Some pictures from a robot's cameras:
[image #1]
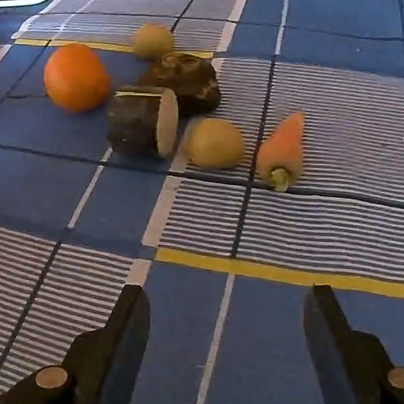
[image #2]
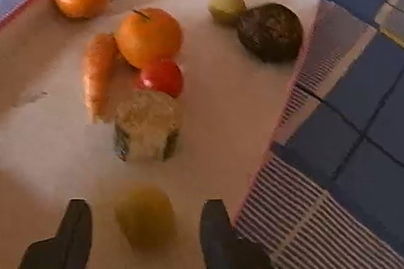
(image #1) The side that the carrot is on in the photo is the right.
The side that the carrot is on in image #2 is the left.
